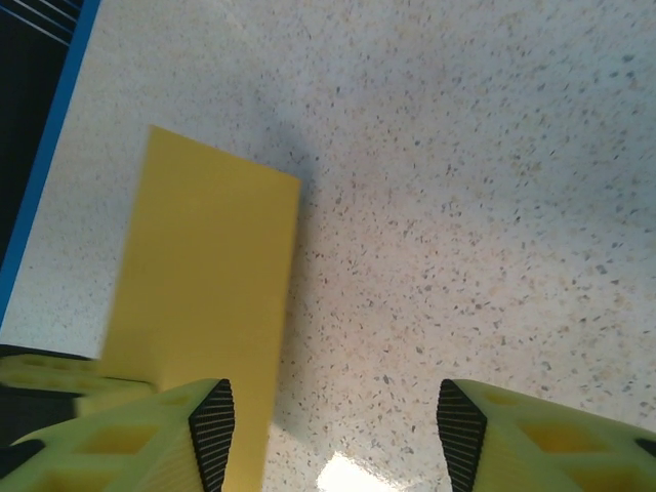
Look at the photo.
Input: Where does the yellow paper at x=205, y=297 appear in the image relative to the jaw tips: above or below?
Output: The yellow paper at x=205, y=297 appears above the jaw tips in the image.
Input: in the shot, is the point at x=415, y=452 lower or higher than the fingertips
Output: In the shot, the point at x=415, y=452 appears lower than the fingertips.
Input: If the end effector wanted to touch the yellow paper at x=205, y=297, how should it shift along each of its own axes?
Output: Move 2.7 in to the left, 1.8 in down and 4.4 in forward.
